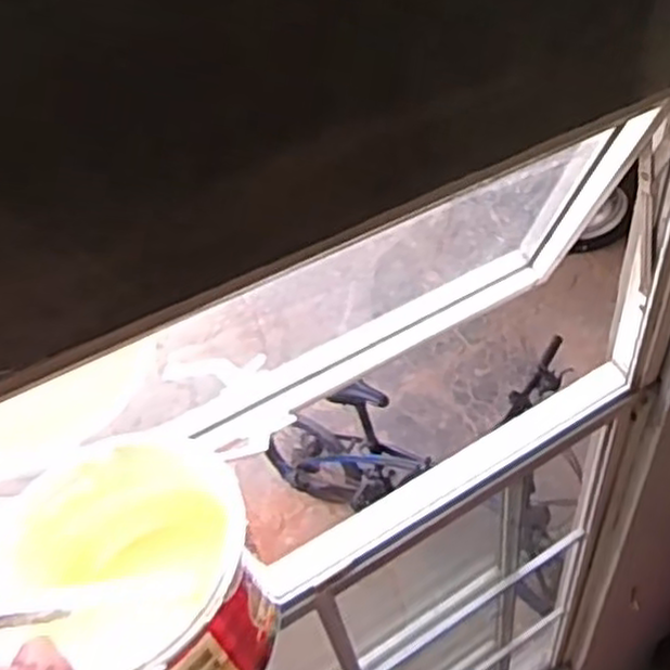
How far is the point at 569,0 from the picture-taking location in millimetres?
353

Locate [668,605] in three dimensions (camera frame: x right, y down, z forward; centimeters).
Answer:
(80.6, 64.1, 187.4)

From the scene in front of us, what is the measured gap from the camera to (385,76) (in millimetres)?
344

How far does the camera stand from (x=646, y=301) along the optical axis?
73.3cm

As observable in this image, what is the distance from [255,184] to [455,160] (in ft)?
0.365

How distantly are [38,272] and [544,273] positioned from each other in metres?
0.645

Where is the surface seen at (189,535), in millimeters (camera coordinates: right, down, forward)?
(-132, 184, 824)

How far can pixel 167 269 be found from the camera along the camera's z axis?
36.9 centimetres

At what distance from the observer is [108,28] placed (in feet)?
0.908

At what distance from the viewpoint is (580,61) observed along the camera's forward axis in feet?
1.266

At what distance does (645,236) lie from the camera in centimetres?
68.1

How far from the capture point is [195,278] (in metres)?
0.382

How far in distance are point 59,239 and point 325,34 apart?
0.135 m

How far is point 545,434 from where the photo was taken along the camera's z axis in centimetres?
83.5

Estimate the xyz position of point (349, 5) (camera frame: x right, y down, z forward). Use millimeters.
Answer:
(5, -139, 310)
